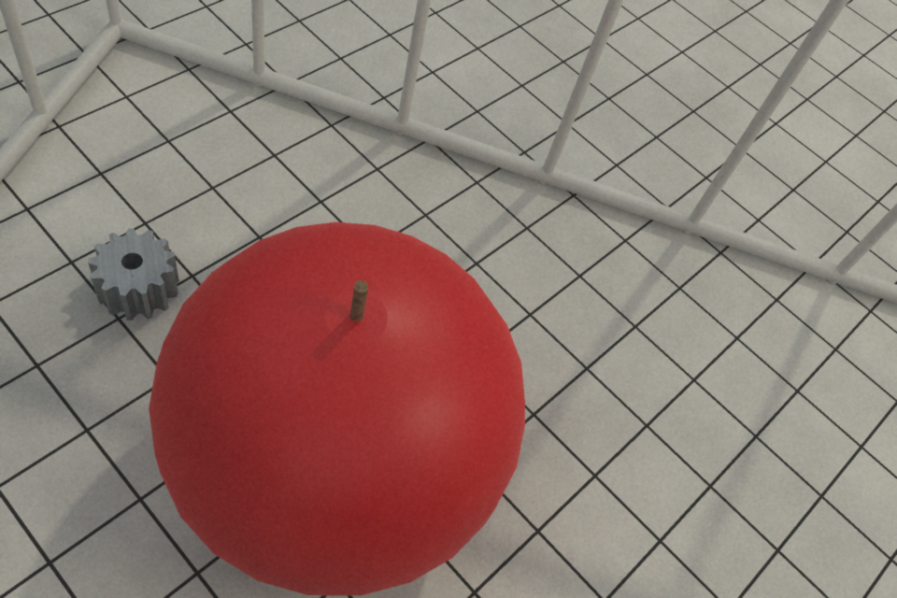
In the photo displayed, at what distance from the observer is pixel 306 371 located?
153 millimetres

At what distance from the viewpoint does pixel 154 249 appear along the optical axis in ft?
0.763

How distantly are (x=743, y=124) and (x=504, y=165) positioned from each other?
10.4 cm

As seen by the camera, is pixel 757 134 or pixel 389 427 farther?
pixel 757 134

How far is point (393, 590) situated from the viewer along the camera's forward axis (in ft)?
0.677

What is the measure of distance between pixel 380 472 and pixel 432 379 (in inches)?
0.76

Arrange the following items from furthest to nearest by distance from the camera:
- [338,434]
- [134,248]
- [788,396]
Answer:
[788,396] > [134,248] > [338,434]

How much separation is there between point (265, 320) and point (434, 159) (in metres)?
0.141

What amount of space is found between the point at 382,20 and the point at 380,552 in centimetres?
22.2

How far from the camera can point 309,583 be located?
0.164 m

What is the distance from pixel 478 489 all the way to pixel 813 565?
11.7cm

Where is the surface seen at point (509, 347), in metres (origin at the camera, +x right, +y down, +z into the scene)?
(0.013, 0.010, 0.178)

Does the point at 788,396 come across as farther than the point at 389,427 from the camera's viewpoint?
Yes

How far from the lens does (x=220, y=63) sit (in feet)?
0.935

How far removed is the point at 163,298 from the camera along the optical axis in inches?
9.15

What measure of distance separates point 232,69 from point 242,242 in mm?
69

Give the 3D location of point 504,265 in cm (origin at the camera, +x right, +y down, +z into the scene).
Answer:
(1.7, -1.0, 26.6)

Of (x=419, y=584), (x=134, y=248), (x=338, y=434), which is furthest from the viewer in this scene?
(x=134, y=248)

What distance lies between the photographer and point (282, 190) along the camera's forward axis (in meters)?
0.268

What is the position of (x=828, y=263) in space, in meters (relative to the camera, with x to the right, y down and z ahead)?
(0.126, -0.012, 0.281)

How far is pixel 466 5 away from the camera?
0.333 m

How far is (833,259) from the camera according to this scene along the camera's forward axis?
29.2 centimetres

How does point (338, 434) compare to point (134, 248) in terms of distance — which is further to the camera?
point (134, 248)
